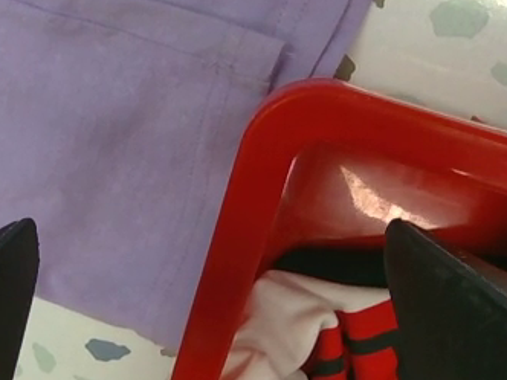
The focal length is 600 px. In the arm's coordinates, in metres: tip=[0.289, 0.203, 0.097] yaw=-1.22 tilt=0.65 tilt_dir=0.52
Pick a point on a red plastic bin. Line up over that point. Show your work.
Red plastic bin: at (336, 161)
Where the gripper would land: (213, 225)
Offset right in the image ≈ 0.038 m
Offset up in the image ≈ 0.001 m
Image right, in the arm's axes = (cos(yaw), sin(yaw)) = (cos(-1.22), sin(-1.22)) = (0.344, -0.939)
Image up, in the arm's axes = (-sin(yaw), cos(yaw)) = (0.939, 0.344)
Move = offset right × image right + offset up × image up = 0.038 × (0.344, -0.939) + 0.001 × (0.939, 0.344) = (0.014, -0.035) m
Goal = tip + move = (0.289, 0.203) + (0.014, -0.035) = (0.303, 0.168) m
Distance to move = √(0.014² + (-0.035)²) = 0.038 m
Lined up before moving (within 0.02 m)? 0.038 ≥ 0.02, so no
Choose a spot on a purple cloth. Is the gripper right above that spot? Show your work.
Purple cloth: at (5, 5)
Where the gripper would land: (213, 225)
Offset right in the image ≈ -0.088 m
Offset up in the image ≈ 0.058 m
Image right, in the arm's axes = (cos(yaw), sin(yaw)) = (cos(-1.22), sin(-1.22)) = (0.344, -0.939)
Image up, in the arm's axes = (-sin(yaw), cos(yaw)) = (0.939, 0.344)
Move = offset right × image right + offset up × image up = -0.088 × (0.344, -0.939) + 0.058 × (0.939, 0.344) = (0.024, 0.103) m
Goal = tip + move = (0.289, 0.203) + (0.024, 0.103) = (0.313, 0.306) m
Distance to move = √(0.024² + 0.103²) = 0.106 m
Lined up (within 0.02 m)? 0.106 ≥ 0.02, so no
